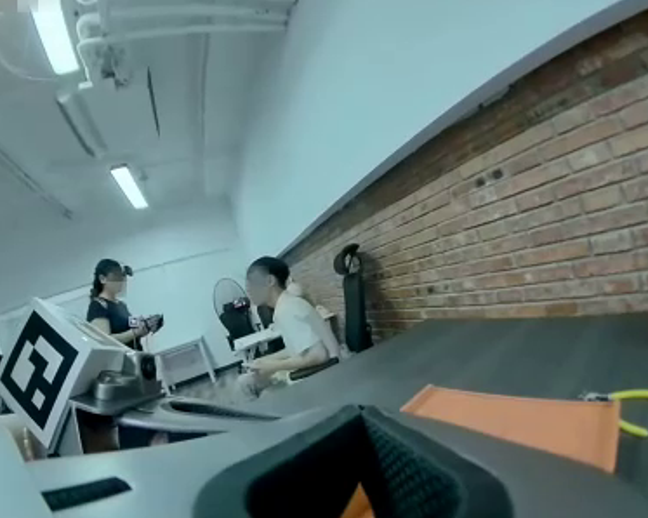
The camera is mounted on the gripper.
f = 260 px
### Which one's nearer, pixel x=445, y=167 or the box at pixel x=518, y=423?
the box at pixel x=518, y=423

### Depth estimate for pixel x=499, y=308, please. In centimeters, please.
around 79.4cm

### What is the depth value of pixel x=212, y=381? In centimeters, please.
around 384.4cm

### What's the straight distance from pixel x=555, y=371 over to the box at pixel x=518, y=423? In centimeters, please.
around 24.2cm

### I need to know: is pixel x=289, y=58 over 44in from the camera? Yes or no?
yes

